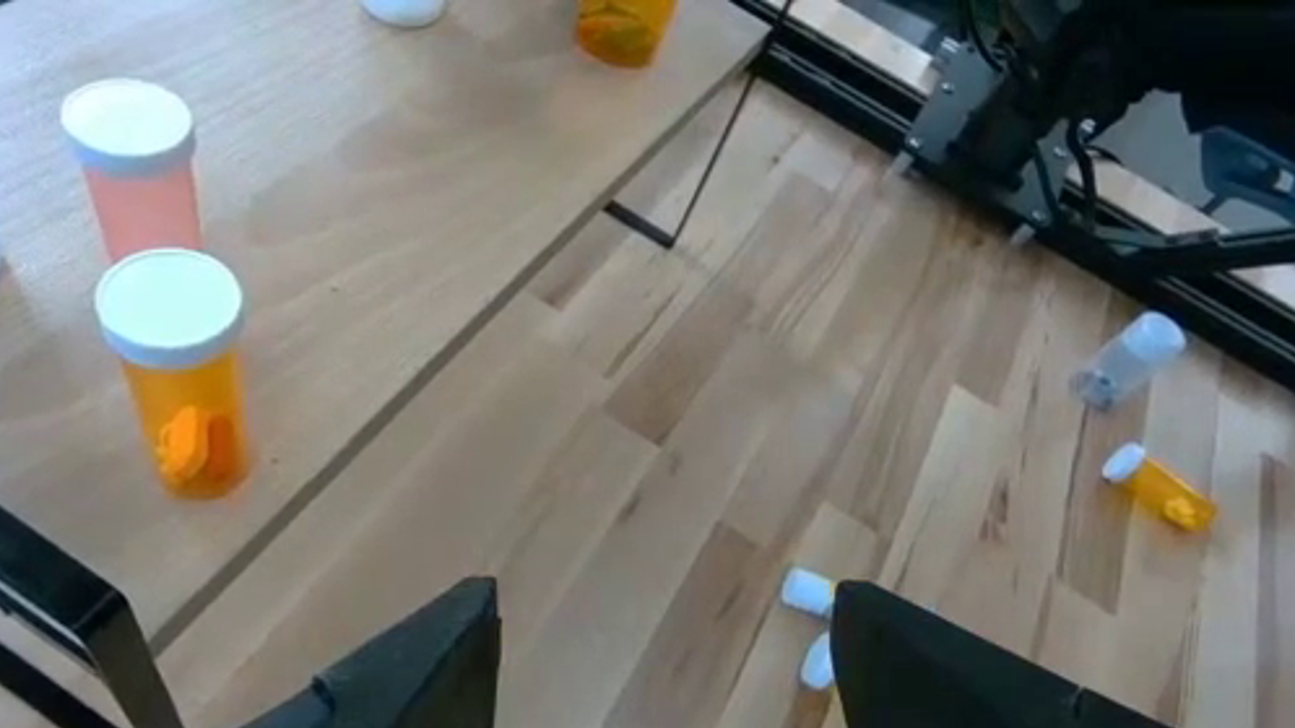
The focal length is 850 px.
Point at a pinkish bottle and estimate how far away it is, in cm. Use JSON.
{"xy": [128, 126], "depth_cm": 18.4}
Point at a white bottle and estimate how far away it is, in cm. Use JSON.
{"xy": [1148, 347], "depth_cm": 52.6}
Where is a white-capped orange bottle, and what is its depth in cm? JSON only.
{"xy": [170, 295], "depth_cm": 16.3}
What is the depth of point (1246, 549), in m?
0.527
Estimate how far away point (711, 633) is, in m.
0.395
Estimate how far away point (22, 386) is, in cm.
21.0
